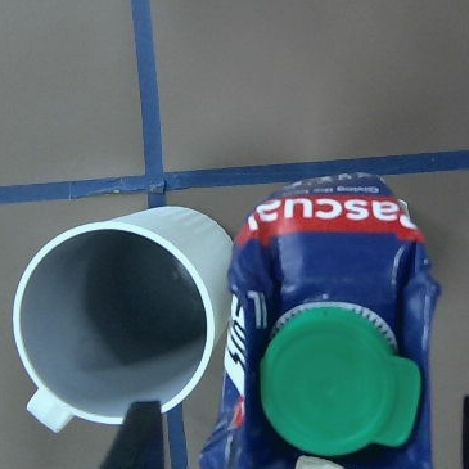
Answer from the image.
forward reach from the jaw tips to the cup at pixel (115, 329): 15 cm
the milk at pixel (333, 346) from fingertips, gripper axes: right by 0 cm / up by 3 cm / back by 2 cm
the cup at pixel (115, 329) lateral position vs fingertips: left by 9 cm
